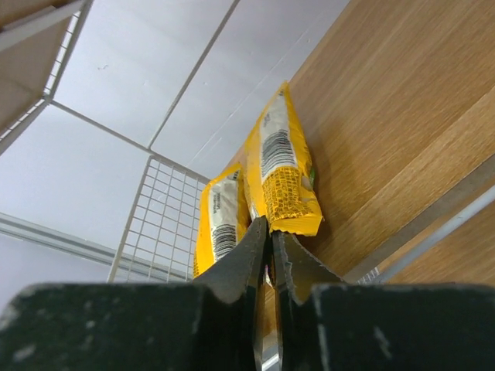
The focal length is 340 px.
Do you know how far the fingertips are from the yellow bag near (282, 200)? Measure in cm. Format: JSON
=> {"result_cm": 1.5}
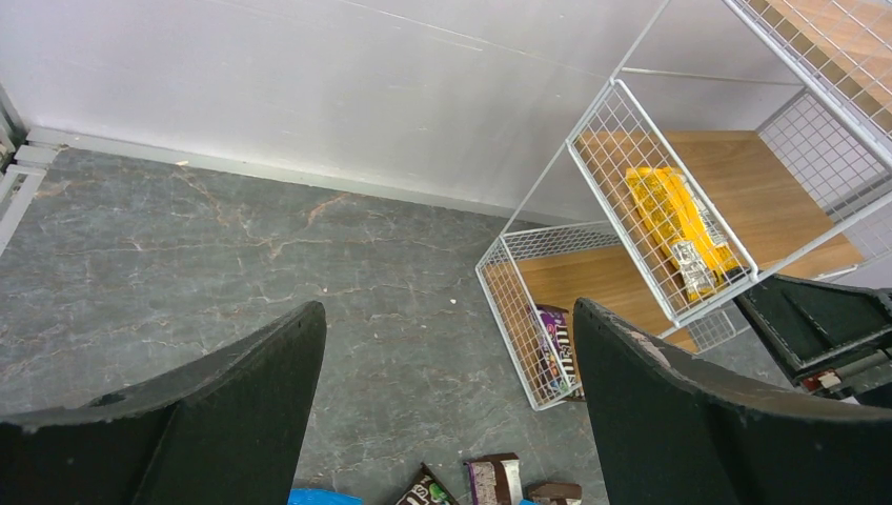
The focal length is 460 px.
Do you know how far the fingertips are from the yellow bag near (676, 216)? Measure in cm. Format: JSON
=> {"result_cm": 29.0}
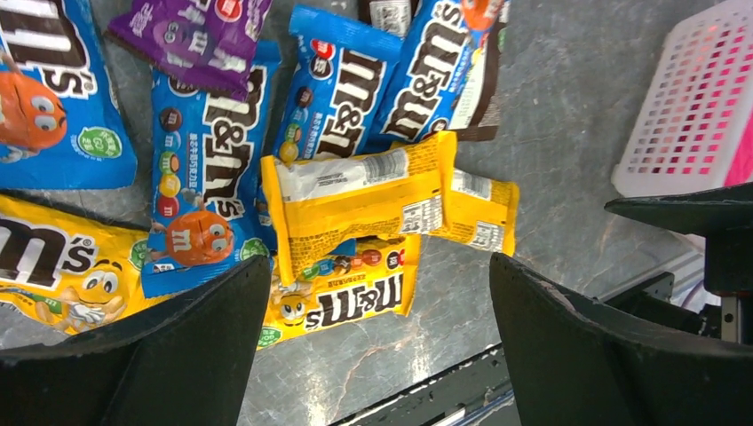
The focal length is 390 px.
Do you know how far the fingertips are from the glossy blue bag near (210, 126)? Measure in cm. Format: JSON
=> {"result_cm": 10.6}
